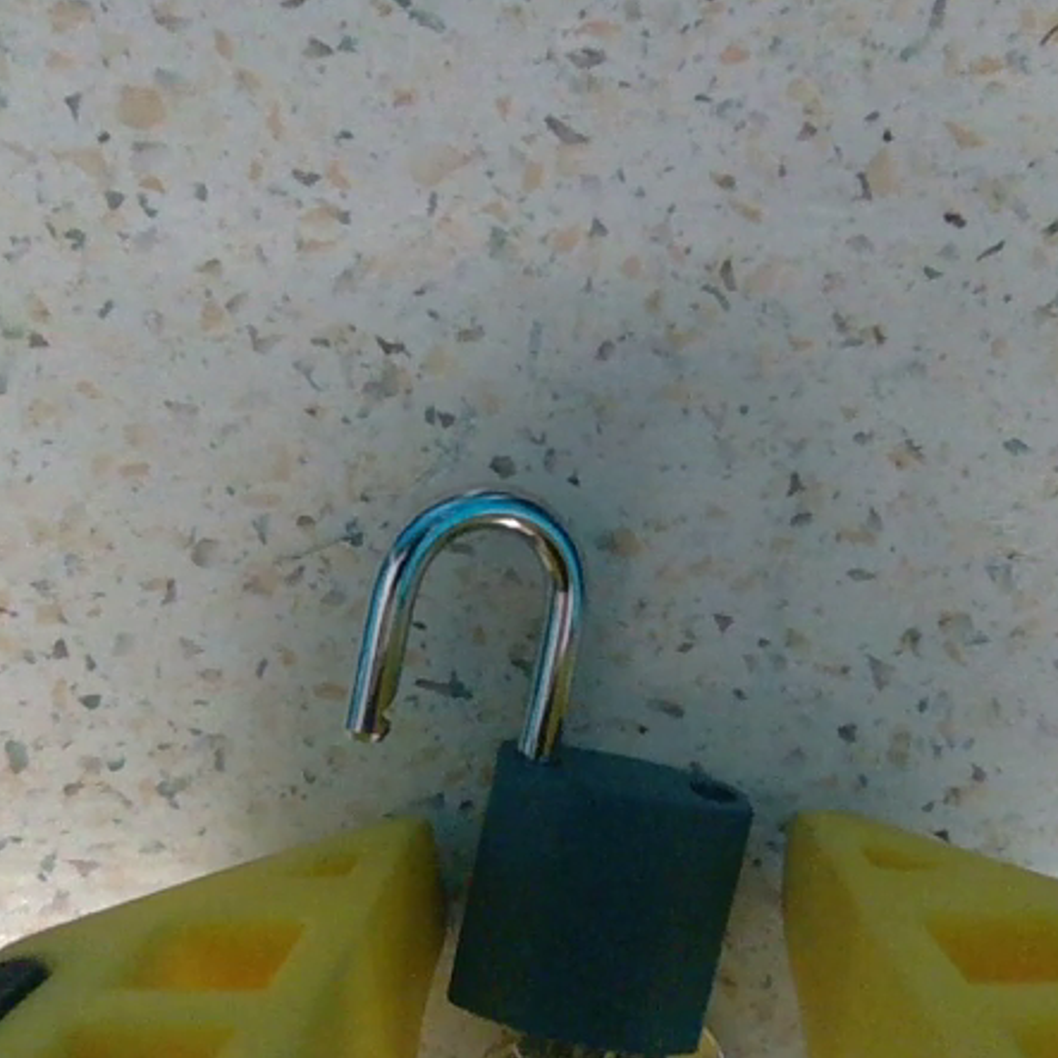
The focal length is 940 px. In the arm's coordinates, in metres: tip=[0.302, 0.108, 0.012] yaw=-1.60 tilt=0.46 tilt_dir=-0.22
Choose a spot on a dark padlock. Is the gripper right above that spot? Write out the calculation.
Dark padlock: pixel (593, 853)
Spot straight below the gripper: (604, 860)
Error right in the picture ≈ -0.002 m
Error up in the picture ≈ 0.005 m
Picture right, in the arm's axes = (cos(yaw), sin(yaw)) = (cos(-1.60), sin(-1.60)) = (-0.029, -1.000)
Picture up, in the arm's axes = (-sin(yaw), cos(yaw)) = (1.000, -0.029)
Move = error right × picture right + error up × picture up = -0.002 × (-0.029, -1.000) + 0.005 × (1.000, -0.029) = (0.005, 0.002) m
Goal = tip + move = (0.302, 0.108) + (0.005, 0.002) = (0.307, 0.110) m
Length of the move = √(0.005² + 0.002²) = 0.005 m
Lined up (within 0.02 m)? 0.005 < 0.02, so yes
